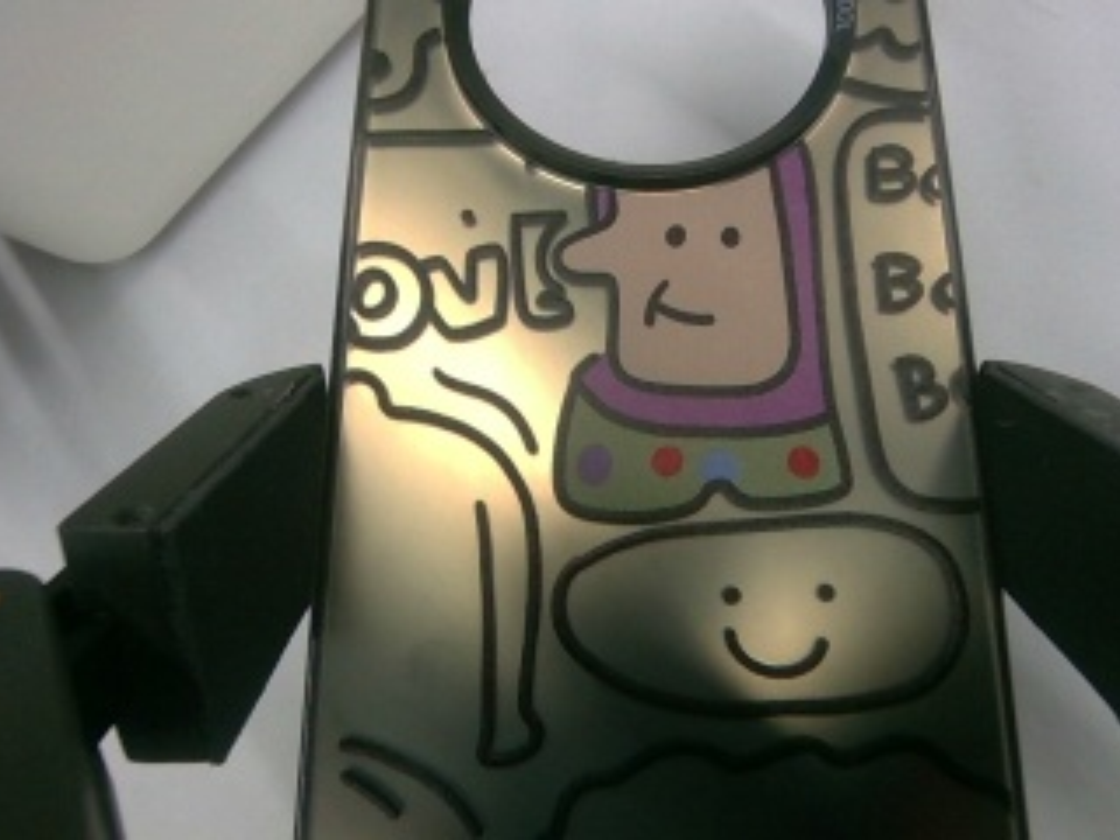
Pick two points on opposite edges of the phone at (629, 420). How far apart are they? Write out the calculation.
Real size ≈ 6.7 cm
Opposite edges: (337, 420), (967, 420)
Size in pixels = 967 − 337 = 630 px
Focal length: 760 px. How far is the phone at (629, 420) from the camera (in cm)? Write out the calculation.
Distance = focal length × real size ÷ size in pixels = 760 × 6.7 ÷ 630 = 8.1 cm
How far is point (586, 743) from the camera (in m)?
0.073
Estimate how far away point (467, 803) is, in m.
0.072
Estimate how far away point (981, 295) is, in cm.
13.3
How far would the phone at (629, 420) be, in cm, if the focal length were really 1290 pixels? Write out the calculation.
Distance = focal length × real size ÷ size in pixels = 1290 × 6.7 ÷ 630 = 13.7 cm
